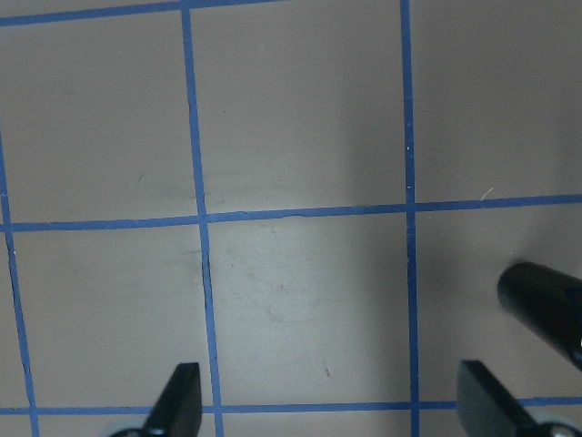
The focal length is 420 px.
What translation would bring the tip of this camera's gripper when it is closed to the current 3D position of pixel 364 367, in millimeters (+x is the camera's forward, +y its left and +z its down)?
(343, -71, 120)

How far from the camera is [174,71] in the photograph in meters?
0.47

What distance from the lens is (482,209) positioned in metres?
0.47

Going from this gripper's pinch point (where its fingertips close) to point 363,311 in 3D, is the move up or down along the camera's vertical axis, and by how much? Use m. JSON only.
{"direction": "down", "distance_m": 0.052}

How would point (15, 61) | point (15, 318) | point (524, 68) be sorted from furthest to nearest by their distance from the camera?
point (15, 318) → point (15, 61) → point (524, 68)

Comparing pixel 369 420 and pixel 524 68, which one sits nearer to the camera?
pixel 524 68

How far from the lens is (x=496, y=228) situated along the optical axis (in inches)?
18.70

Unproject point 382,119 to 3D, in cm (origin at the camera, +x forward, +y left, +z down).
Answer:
(46.8, -9.7, -10.9)

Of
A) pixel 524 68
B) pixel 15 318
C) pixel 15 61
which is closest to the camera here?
pixel 524 68

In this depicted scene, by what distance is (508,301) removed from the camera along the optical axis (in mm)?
454

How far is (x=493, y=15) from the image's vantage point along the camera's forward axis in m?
0.45

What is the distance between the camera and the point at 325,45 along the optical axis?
0.46 metres

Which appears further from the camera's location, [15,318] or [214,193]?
[15,318]

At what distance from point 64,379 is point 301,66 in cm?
48.0

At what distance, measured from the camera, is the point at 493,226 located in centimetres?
47.5

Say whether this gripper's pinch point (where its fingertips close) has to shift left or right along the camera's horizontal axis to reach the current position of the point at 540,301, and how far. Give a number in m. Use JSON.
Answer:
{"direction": "right", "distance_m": 0.219}

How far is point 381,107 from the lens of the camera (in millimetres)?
467

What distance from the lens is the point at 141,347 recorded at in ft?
1.69

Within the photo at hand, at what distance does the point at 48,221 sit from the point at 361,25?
428 mm

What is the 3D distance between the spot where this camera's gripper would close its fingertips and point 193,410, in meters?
0.05

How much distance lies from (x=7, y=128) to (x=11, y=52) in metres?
0.09

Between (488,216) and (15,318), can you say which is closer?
(488,216)

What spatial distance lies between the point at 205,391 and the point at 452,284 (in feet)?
1.06

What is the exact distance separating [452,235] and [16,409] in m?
0.58

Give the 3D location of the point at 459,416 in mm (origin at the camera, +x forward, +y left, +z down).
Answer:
(146, -57, 69)

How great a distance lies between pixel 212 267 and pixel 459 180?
301 millimetres

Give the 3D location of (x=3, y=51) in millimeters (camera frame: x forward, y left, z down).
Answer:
(484, 338, -193)
